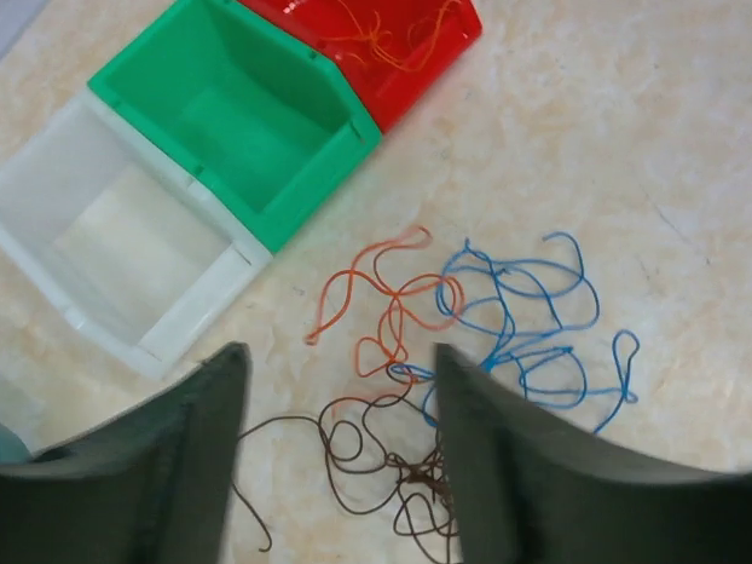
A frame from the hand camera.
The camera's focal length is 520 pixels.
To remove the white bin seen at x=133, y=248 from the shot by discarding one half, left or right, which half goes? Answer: Left.
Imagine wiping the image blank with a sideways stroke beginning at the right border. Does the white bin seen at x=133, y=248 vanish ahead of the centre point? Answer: No.
